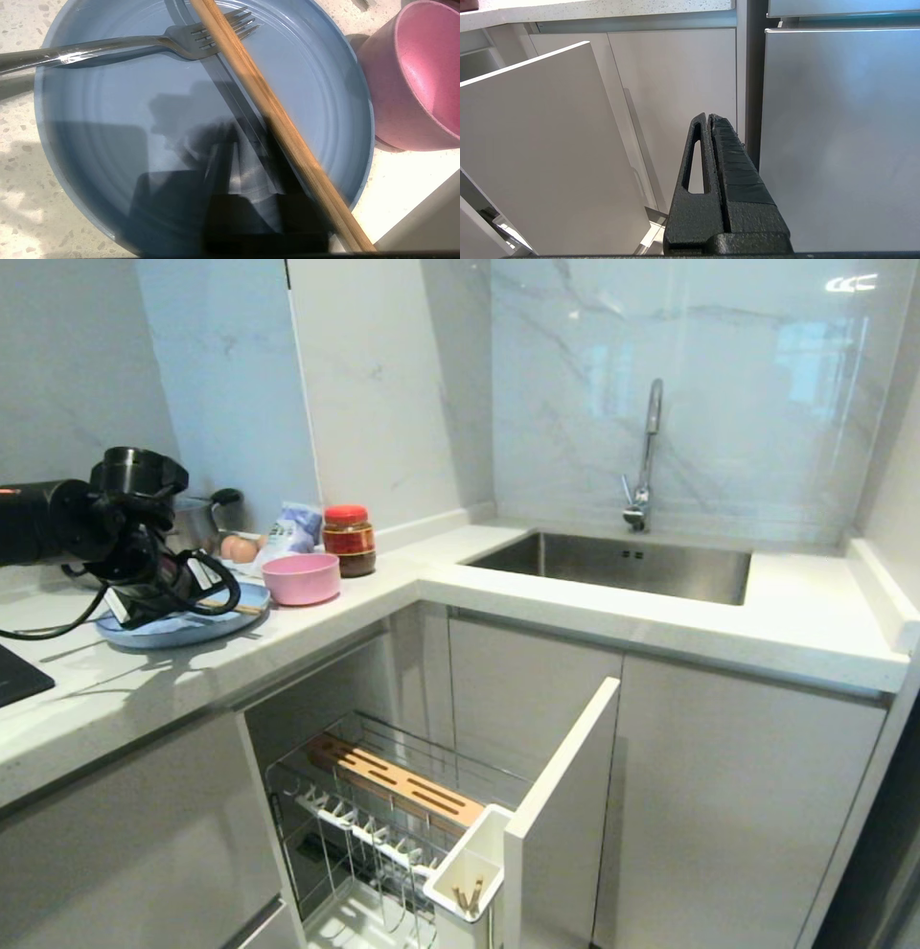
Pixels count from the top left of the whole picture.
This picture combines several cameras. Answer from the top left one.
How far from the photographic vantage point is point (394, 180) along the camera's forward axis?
195mm

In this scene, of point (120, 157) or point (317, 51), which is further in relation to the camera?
point (317, 51)

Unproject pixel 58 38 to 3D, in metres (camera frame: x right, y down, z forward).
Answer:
(-0.091, -0.051, 0.122)

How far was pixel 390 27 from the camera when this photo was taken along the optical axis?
0.159 meters

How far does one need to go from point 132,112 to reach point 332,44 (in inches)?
6.38

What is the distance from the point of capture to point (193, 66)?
0.164 metres

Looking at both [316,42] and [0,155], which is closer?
[0,155]

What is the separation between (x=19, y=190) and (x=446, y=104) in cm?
31.9

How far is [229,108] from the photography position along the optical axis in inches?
6.40

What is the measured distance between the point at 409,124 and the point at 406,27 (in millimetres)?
96

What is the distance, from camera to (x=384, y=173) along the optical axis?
19.3 centimetres

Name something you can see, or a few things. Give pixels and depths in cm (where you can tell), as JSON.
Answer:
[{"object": "small matte pink bowl", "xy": [412, 78]}, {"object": "round light blue matte plate", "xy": [108, 108], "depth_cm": 13.6}, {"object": "slim silver metal fork", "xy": [108, 47], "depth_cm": 13.3}]

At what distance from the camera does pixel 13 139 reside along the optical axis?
0.125m

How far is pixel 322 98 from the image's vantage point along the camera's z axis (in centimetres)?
18.1

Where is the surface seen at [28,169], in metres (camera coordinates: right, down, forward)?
(-0.108, 0.019, 0.124)

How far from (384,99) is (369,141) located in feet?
0.113

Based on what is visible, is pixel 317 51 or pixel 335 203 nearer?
pixel 335 203

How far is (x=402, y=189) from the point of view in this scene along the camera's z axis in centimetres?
19.5
